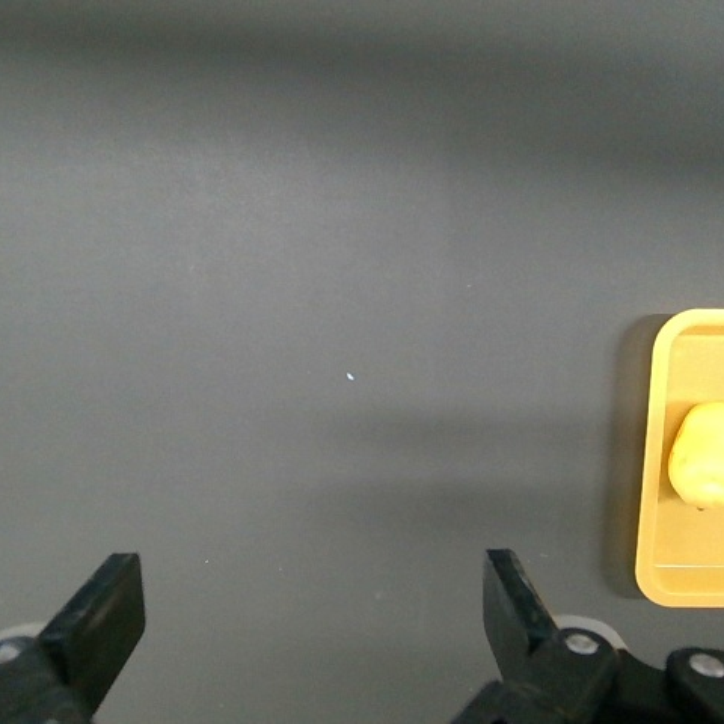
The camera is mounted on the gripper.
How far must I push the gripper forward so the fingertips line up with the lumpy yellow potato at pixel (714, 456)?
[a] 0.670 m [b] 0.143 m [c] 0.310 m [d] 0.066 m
[c] 0.310 m
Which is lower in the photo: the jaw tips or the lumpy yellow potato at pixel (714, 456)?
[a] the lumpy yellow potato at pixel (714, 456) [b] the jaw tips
[b] the jaw tips
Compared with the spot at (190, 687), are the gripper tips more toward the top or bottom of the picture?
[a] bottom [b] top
[b] top
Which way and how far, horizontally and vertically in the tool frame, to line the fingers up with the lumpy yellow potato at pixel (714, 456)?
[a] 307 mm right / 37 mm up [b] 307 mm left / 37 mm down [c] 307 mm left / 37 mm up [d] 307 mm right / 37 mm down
[d] 307 mm right / 37 mm down
